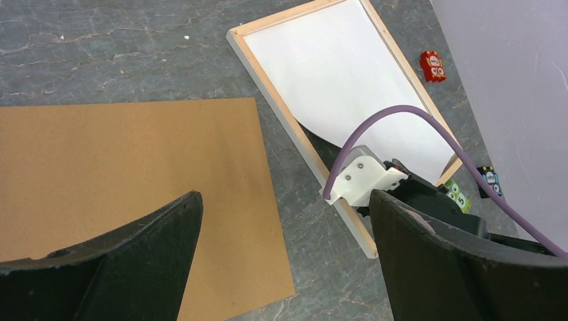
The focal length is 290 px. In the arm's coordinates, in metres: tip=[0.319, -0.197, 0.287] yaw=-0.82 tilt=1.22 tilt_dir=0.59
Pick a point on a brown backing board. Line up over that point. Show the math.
Brown backing board: pixel (101, 160)
Going straight down, the gripper lands at: (206, 231)
Error right in the picture ≈ -0.135 m
Error up in the picture ≈ 0.082 m
Picture right, in the arm's axes = (cos(yaw), sin(yaw)) = (cos(-0.82), sin(-0.82)) = (0.682, -0.731)
Picture up, in the arm's axes = (-sin(yaw), cos(yaw)) = (0.731, 0.682)
Move = error right × picture right + error up × picture up = -0.135 × (0.682, -0.731) + 0.082 × (0.731, 0.682) = (-0.032, 0.155) m
Goal = tip + move = (0.319, -0.197) + (-0.032, 0.155) = (0.287, -0.042) m
Distance to move = √((-0.032)² + 0.155²) = 0.158 m
Lined up before moving (within 0.02 m)? 0.158 ≥ 0.02, so no
